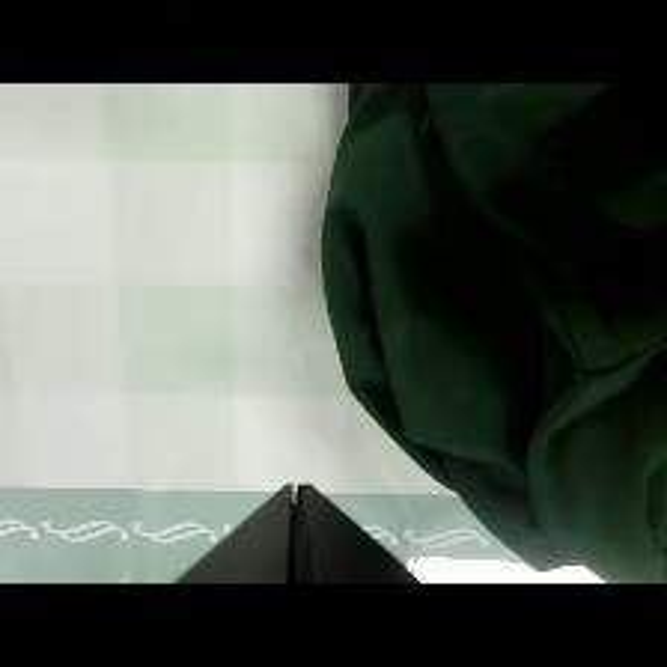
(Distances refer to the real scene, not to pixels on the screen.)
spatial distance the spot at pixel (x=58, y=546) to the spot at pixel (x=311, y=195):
172 millimetres.
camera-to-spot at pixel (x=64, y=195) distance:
229 millimetres.
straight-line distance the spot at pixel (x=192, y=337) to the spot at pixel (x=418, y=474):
102 millimetres.
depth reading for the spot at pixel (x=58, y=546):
277 millimetres.
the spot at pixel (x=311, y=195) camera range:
228 millimetres.
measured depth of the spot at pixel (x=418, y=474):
265 millimetres.
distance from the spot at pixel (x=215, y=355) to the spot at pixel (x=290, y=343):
27 millimetres.
